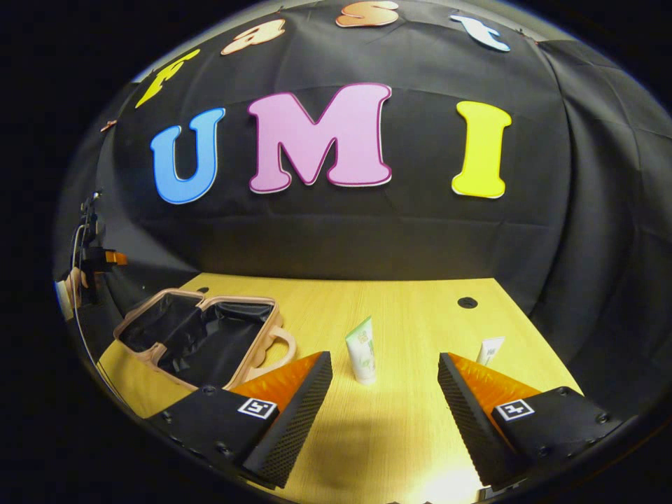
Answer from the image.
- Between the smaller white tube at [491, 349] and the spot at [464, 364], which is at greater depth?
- The smaller white tube at [491, 349].
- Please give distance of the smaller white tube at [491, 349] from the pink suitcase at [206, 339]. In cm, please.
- Around 58.5 centimetres.
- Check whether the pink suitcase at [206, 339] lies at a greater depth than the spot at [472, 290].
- No.
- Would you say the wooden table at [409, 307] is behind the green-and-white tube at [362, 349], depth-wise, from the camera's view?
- Yes.
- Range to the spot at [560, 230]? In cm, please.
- Around 45.8 centimetres.
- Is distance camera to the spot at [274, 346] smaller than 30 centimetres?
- No.
